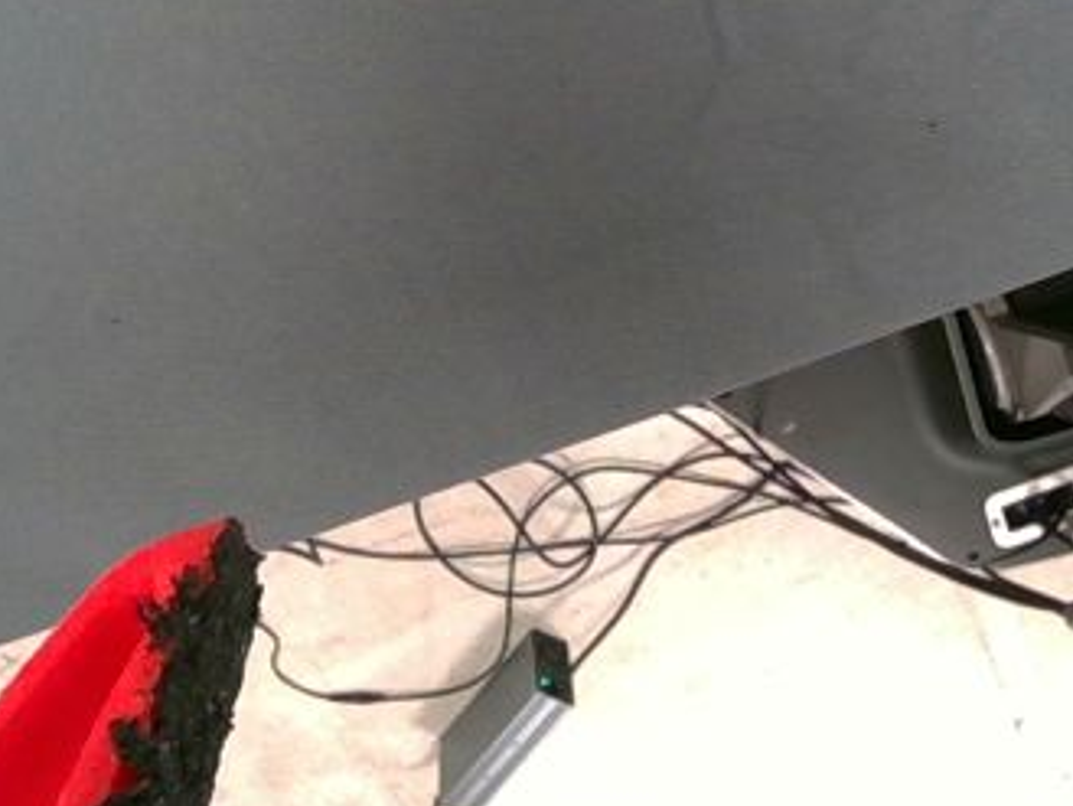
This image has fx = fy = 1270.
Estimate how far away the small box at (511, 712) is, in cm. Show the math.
Real span ≈ 21.0 cm
Endpoints: (438, 800), (566, 648)
Span in pixels = √((566 − 438)² + (800 − 648)²) = 199 px
Distance from the camera = focal length × real span ÷ span in pixels = 1270 × 21.0 ÷ 199 = 134.0 cm
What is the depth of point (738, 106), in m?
0.228
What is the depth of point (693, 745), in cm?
134.4
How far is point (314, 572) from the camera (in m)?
1.211
